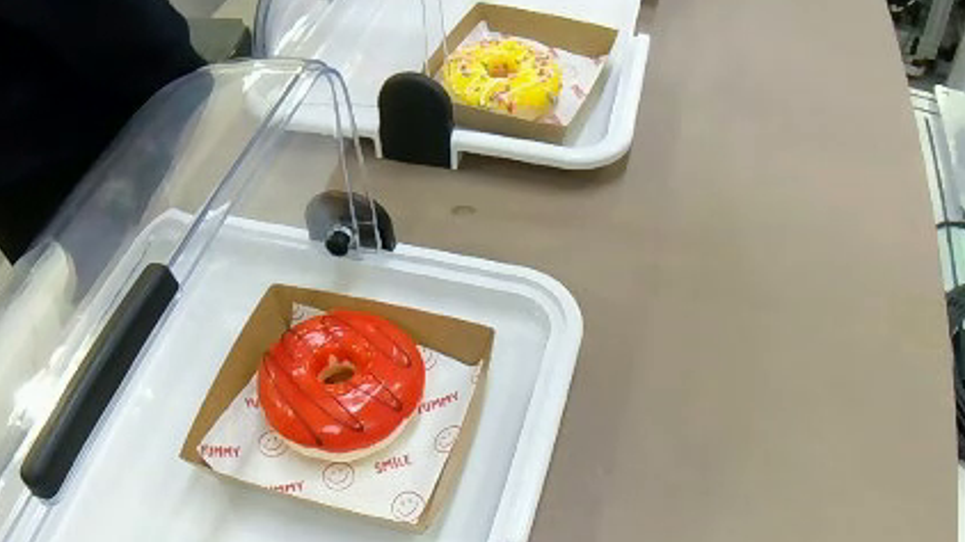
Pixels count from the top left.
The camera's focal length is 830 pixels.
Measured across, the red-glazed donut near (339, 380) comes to 0.090 m.
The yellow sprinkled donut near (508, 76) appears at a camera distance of 0.614 m.
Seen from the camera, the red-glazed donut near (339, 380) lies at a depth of 0.459 m.
